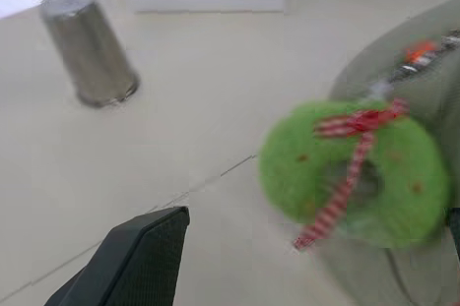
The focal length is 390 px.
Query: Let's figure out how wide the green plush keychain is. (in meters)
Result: about 0.070m
